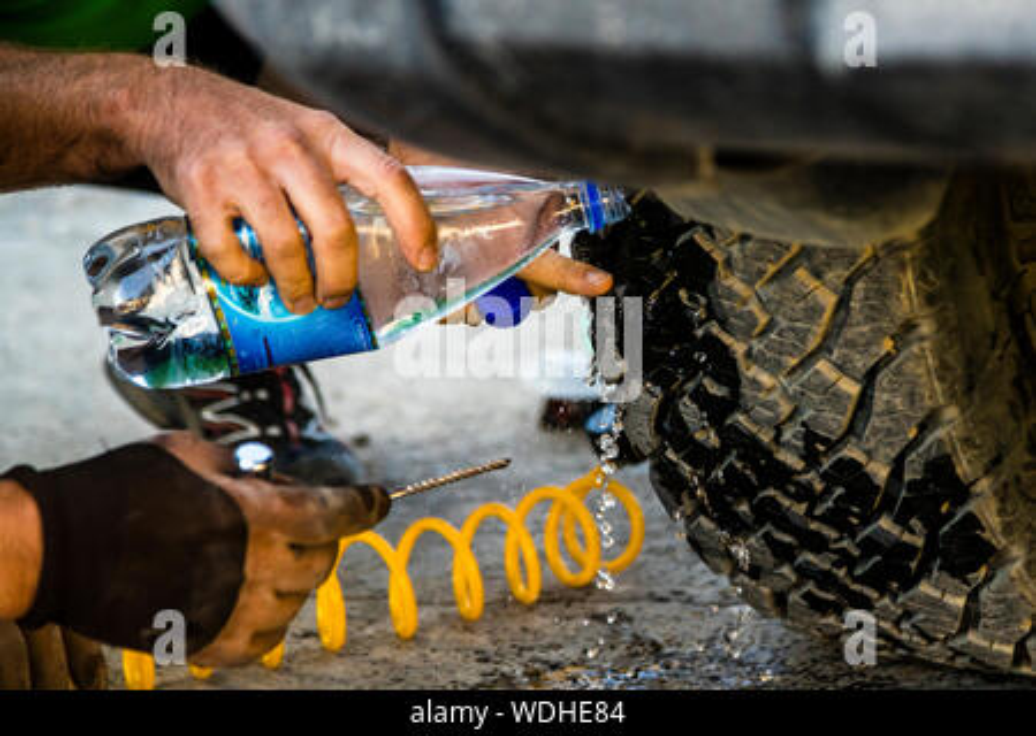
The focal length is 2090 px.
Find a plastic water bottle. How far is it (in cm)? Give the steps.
Position in the image: (383, 304)
Opposite edges: (107, 327), (627, 208)
Size in the image = √((627 − 107)² + (327 − 208)²) = 533 px
Physical size ≈ 23.6 cm
Distance from the camera = focal length × physical size ÷ size in the image = 2090 × 23.6 ÷ 533 = 92.5 cm
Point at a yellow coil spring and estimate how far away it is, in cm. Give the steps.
Position in the image: (463, 564)
Opposite edges: (123, 670), (638, 509)
Size in the image = √((638 − 123)² + (670 − 509)²) = 540 px
Physical size ≈ 25.8 cm
Distance from the camera = focal length × physical size ÷ size in the image = 2090 × 25.8 ÷ 540 = 99.9 cm
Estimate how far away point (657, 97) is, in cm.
56.5
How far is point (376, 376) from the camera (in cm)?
144.4
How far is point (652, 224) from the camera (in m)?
0.865
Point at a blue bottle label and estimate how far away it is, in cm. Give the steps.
Position in the image: (277, 323)
Opposite edges: (210, 300), (374, 348)
Size in the image = √((374 − 210)² + (348 − 300)²) = 171 px
Physical size ≈ 7.2 cm
Distance from the camera = focal length × physical size ÷ size in the image = 2090 × 7.2 ÷ 171 = 88.0 cm
